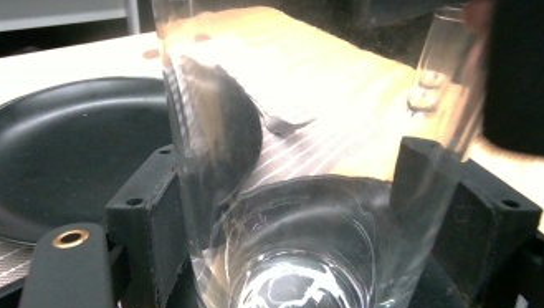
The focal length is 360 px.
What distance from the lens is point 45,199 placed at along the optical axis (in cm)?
23.7

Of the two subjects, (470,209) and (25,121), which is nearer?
(470,209)

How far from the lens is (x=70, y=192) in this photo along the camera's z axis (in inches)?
9.70

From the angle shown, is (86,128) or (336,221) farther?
(86,128)

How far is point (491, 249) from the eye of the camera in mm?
69

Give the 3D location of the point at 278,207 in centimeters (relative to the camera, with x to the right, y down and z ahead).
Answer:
(0.1, 1.1, 7.2)

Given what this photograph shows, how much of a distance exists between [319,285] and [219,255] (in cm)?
2.3

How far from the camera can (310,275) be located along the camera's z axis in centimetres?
7.8

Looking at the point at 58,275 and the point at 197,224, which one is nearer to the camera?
the point at 58,275

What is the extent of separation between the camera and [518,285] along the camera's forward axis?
2.79 inches

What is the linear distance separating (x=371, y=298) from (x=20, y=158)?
280mm

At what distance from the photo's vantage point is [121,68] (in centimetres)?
42.9

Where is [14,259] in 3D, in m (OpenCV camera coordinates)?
(-0.151, 0.062, 0.209)

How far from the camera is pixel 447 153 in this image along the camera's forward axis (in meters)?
0.066

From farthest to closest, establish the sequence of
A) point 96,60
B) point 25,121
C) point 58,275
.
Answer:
point 96,60 > point 25,121 > point 58,275

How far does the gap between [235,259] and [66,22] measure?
75.43 inches

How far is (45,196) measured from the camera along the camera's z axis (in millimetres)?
240

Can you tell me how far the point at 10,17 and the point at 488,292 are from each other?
1.892 meters

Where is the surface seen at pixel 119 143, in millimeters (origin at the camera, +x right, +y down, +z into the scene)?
(-126, -9, 296)

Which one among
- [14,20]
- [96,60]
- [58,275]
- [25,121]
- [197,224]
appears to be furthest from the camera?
[14,20]

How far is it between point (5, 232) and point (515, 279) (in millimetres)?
232

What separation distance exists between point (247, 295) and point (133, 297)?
0.081ft

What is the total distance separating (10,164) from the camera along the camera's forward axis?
25.7 centimetres
